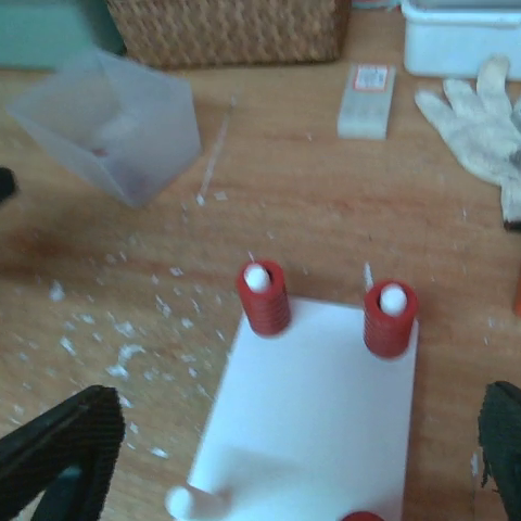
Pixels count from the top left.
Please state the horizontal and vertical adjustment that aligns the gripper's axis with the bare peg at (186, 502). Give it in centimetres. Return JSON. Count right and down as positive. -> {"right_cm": -5.0, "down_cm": 10.6}
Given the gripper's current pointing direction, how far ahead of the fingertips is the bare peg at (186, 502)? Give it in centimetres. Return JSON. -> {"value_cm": 4.4}
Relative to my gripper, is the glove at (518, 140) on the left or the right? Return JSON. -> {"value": "right"}
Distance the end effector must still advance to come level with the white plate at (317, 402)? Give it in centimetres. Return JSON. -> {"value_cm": 12.3}
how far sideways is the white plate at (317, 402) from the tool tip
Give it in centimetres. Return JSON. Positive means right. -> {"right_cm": 0.9}
